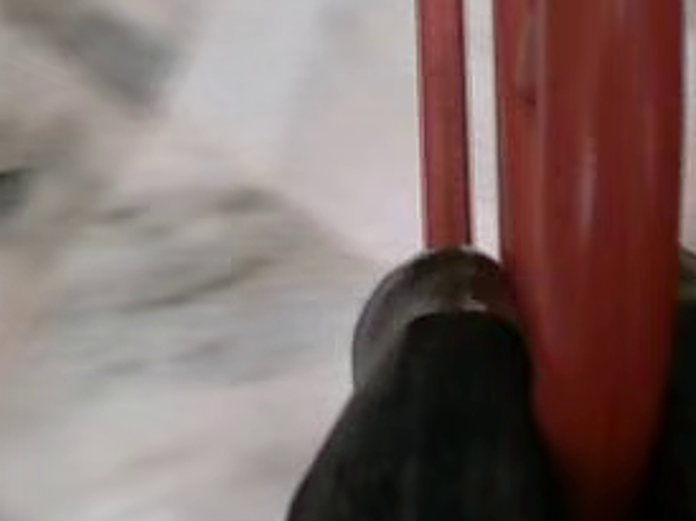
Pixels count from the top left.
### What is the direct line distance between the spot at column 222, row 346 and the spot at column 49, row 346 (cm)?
13.9cm

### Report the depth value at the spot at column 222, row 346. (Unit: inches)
32.1in

